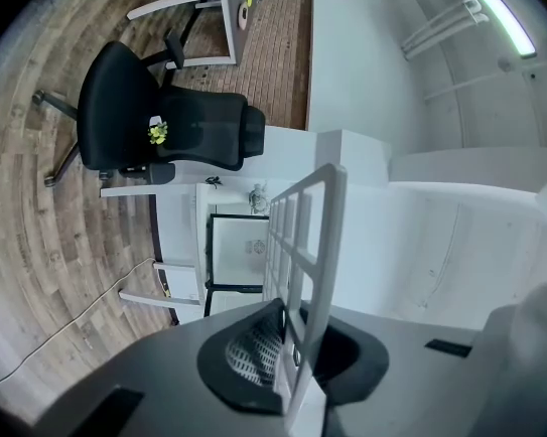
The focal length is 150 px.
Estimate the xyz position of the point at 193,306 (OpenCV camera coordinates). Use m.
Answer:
(-0.501, 0.537, 0.804)

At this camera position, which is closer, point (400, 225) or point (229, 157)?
point (229, 157)

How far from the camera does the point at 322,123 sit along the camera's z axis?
1.101m

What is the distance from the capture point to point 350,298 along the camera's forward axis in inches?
56.18

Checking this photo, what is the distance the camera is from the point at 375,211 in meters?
1.264

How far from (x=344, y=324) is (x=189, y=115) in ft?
3.372

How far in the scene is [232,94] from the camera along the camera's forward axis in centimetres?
79.3

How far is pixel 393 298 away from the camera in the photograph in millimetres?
1541

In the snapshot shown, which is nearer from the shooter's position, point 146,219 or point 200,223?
point 200,223

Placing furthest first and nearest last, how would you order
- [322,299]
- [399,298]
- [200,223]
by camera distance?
[399,298] > [200,223] > [322,299]

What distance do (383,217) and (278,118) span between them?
1357mm

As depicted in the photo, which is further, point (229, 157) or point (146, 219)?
point (146, 219)

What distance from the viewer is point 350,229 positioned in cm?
126.4

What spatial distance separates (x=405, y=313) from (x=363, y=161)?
2.054 m

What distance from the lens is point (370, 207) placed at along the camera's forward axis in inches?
49.19

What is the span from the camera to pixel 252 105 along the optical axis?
3.746 feet

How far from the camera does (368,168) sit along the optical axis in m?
1.006

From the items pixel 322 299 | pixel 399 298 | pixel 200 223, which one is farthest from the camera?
pixel 399 298

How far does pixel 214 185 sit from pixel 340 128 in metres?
1.110

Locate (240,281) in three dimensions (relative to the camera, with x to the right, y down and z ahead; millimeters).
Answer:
(-192, 355, 812)

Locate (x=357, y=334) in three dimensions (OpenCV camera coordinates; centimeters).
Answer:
(3.8, 5.4, 5.3)

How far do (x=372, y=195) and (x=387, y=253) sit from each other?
0.698 metres

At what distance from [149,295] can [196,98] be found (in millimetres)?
1245
